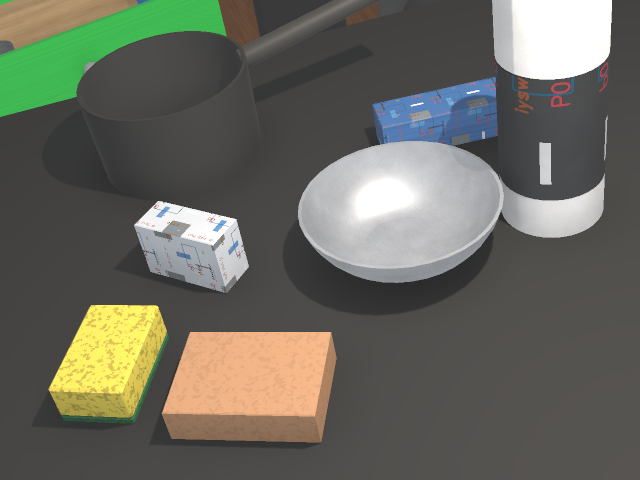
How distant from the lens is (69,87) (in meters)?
1.706

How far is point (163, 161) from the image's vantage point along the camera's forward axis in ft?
3.000

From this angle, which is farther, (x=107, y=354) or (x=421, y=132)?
(x=421, y=132)

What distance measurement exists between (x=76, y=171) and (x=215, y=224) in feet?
0.877

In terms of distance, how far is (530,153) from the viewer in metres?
0.771

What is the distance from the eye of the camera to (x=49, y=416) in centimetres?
74.9

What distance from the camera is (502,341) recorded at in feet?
2.415

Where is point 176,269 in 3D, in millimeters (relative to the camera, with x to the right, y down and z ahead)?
(-125, 26, 841)

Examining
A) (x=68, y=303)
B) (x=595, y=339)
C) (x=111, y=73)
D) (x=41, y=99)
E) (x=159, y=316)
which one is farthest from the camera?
(x=41, y=99)

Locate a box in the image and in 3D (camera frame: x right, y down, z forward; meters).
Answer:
(252, 387), at (-0.049, 0.107, 0.698)

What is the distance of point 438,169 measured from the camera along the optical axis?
865 millimetres

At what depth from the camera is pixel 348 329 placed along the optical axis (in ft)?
2.531

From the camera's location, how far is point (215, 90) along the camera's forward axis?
1045 millimetres

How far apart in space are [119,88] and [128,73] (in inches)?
0.73

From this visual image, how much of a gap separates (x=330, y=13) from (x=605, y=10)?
33.5 cm

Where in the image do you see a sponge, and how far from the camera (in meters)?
(110,364), 0.729 meters

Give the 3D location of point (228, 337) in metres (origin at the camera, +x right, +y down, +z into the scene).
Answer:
(-0.070, 0.075, 0.742)

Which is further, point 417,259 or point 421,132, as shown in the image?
point 421,132

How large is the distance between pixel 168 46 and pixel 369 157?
0.932ft
